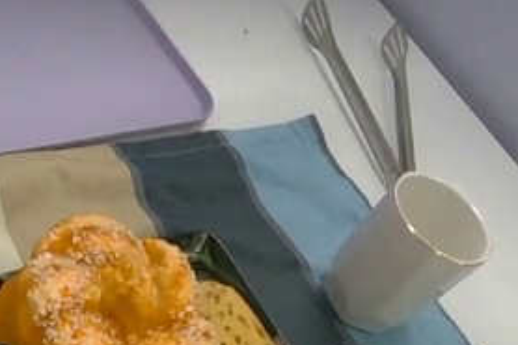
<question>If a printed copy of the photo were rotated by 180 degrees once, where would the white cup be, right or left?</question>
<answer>Left.</answer>
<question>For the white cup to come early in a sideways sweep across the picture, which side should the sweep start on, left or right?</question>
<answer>Right.</answer>
